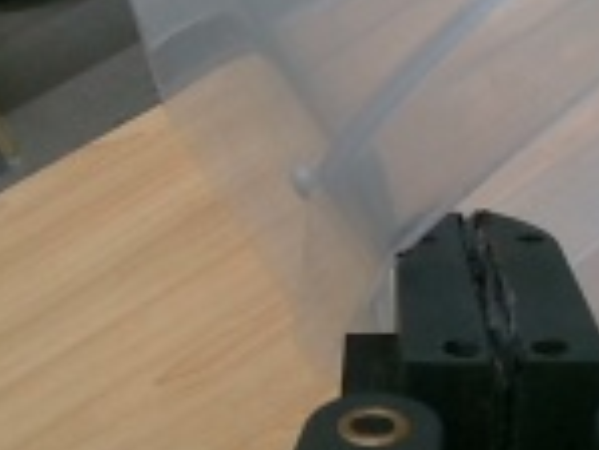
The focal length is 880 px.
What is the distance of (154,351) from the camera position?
0.403m

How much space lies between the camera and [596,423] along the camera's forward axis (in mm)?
71

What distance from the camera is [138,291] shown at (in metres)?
0.431

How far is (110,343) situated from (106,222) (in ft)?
0.262

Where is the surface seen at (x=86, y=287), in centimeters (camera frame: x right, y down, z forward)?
(-10.4, 3.1, 44.2)

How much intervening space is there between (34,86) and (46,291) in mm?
1326

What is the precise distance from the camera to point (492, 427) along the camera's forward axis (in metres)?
0.079

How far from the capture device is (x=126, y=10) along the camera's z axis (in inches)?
69.89

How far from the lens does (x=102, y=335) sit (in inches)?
16.46

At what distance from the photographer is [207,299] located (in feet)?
1.359

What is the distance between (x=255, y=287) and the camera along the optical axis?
0.410 m

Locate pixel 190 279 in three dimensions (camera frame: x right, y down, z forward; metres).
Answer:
(-0.051, 0.026, 0.426)

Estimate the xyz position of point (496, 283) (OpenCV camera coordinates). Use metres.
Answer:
(0.023, 0.007, 0.099)

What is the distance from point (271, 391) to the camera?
0.370m

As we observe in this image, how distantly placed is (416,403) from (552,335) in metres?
0.016
